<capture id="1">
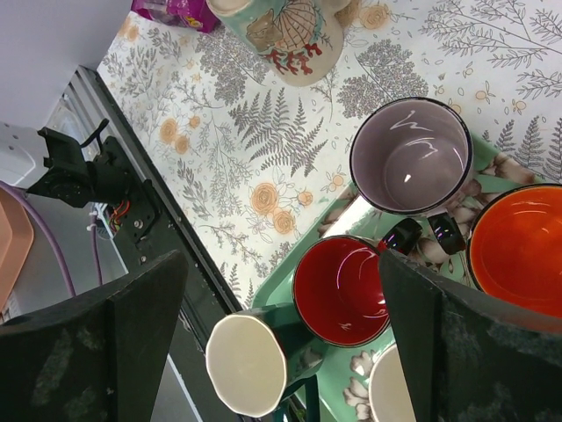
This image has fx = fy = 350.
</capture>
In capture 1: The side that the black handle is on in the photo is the right.
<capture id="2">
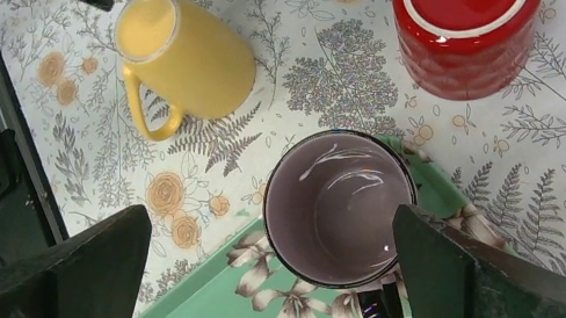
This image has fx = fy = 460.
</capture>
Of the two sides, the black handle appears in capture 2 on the right.
